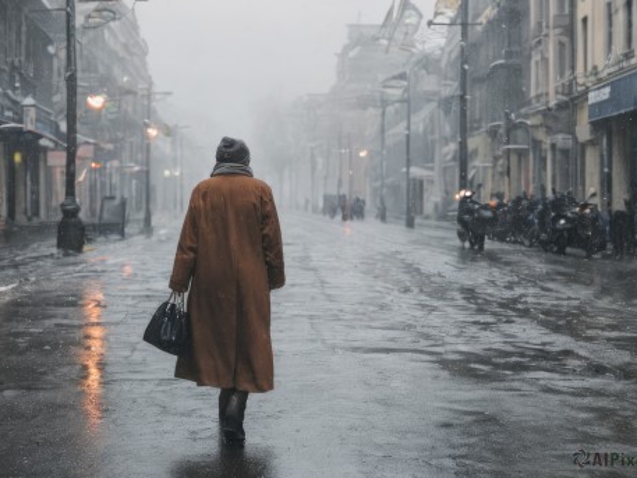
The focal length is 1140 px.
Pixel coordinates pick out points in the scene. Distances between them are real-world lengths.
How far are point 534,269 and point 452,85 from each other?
50.4 m

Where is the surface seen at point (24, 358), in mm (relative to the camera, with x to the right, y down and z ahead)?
(-2412, 984, 9302)

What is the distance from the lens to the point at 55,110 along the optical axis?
49498mm

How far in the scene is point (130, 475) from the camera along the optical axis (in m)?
5.39

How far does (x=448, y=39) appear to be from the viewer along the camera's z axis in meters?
74.2

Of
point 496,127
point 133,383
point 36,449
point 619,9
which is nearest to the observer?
point 36,449

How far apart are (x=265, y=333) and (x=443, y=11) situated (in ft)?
148

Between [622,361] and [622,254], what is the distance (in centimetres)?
1774

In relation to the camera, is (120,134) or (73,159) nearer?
(73,159)

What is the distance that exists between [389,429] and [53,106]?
45.6 m

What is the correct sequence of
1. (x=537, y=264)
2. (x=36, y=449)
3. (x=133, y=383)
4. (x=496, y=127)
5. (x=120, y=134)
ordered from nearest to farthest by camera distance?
(x=36, y=449), (x=133, y=383), (x=537, y=264), (x=496, y=127), (x=120, y=134)

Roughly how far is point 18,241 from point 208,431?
2479cm

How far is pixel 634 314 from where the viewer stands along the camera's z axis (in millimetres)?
13147

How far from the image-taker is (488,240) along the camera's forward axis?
37.4 metres

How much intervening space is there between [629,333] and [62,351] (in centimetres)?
546

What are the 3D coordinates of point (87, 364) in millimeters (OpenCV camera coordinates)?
(-1836, 996, 9016)

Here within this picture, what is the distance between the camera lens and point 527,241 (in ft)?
108

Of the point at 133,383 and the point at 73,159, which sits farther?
the point at 73,159

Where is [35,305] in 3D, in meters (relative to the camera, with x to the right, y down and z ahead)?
(-3.44, 0.81, 13.79)

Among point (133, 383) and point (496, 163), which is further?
point (496, 163)

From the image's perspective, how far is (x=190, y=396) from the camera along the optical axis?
7.65 metres

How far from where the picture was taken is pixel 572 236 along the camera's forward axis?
27.1 m

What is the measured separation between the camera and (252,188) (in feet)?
20.7
